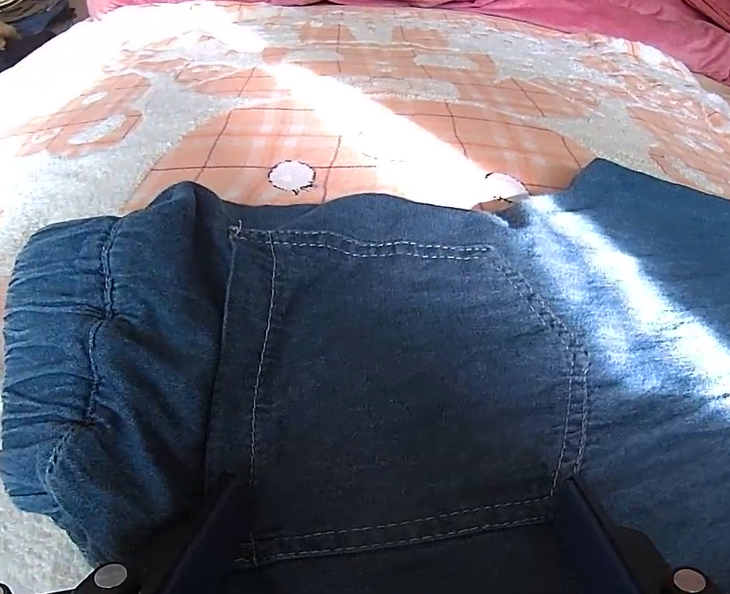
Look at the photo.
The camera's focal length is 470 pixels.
[request] What distance is the elastic waistband at pixel x=67, y=351 from the camera at, in centimeters? No need to be exact. Write numbers in words.
[reply] eleven centimetres
[request] Which is more close to camera, the spot at pixel x=98, y=506 or the back pocket at pixel x=399, y=383?
[reply] the spot at pixel x=98, y=506
[request] The spot at pixel x=147, y=181 — depth, in centimeters? No need to be exact. Write numbers in words.
[reply] twenty-four centimetres
